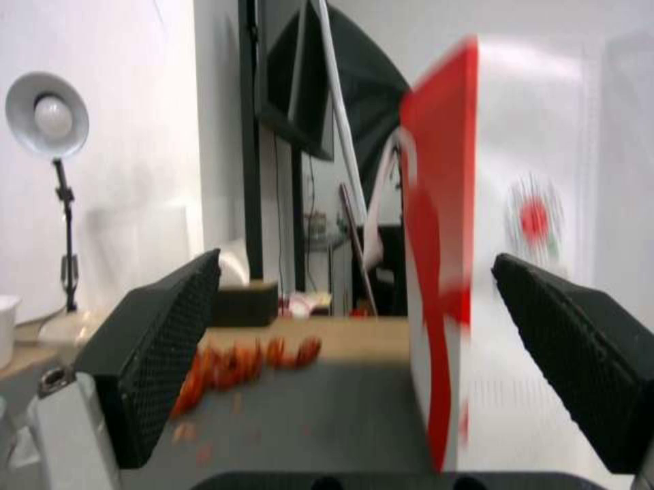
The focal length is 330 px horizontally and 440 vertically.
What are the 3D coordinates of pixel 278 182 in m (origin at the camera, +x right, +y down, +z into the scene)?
(-0.201, -0.195, 1.353)

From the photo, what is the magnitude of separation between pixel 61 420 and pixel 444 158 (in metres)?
0.26

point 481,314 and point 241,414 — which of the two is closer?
point 481,314

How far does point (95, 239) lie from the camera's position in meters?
0.98

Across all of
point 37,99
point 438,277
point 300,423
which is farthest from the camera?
point 37,99

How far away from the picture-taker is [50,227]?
3.309 feet

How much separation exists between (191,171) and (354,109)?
0.71 m

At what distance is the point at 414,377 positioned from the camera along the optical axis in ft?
1.45

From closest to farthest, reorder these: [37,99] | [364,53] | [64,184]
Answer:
[37,99], [64,184], [364,53]

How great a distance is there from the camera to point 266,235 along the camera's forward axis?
1.23 metres

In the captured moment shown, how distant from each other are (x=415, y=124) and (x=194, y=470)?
35.3cm

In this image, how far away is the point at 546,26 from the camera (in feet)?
7.93

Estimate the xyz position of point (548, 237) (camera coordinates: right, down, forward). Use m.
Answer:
(0.158, -0.005, 0.237)

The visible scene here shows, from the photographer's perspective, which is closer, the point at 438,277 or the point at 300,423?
the point at 438,277

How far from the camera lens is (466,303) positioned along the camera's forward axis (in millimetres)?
245

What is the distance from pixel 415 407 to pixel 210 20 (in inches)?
36.72

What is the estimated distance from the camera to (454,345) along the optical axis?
0.26 m

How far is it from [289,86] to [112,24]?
507mm

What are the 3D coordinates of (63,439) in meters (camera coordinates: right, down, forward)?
(-0.051, 0.028, 0.063)

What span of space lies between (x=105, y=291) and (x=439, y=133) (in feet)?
3.48

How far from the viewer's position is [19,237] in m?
1.03

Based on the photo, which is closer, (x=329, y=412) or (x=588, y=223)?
(x=588, y=223)

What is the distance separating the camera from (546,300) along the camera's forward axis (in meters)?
0.09
